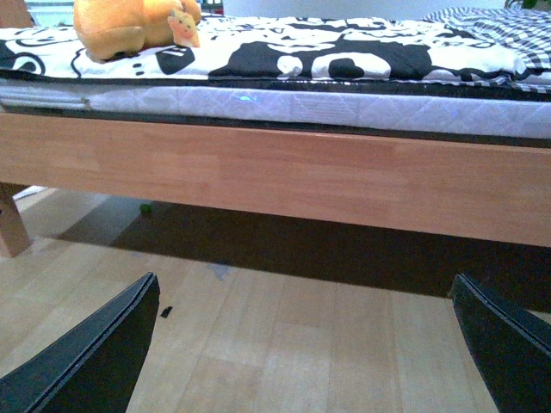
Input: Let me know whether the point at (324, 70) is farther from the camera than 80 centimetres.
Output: no
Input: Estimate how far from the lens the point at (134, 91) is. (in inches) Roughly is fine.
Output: About 25 inches from the camera.
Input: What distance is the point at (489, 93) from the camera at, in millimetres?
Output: Around 516 millimetres.
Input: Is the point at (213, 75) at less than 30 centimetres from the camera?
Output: no
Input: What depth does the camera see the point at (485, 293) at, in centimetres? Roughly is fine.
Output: Close to 9 centimetres.
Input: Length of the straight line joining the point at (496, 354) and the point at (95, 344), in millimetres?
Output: ~91 millimetres
